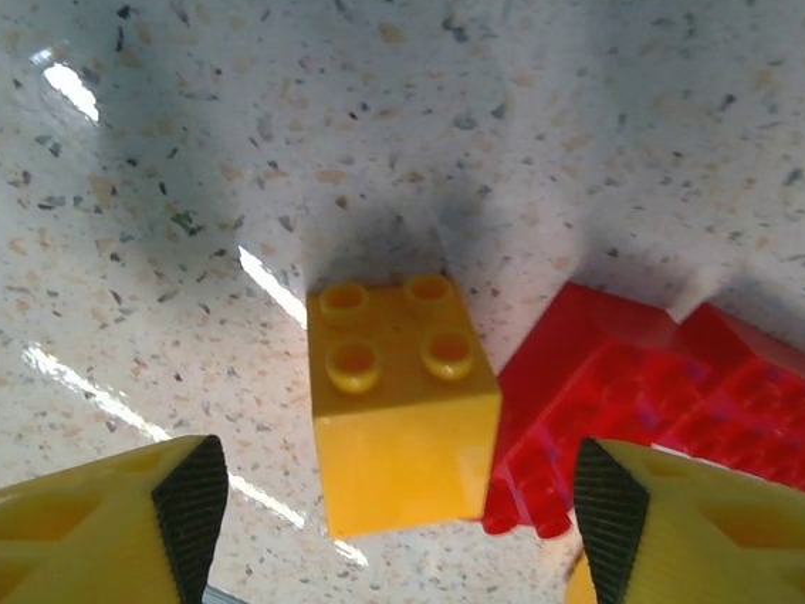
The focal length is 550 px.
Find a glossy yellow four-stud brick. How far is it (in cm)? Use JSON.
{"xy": [399, 391], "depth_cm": 9.1}
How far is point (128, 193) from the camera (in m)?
0.094
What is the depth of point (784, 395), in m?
0.128
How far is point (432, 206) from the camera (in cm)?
10.5
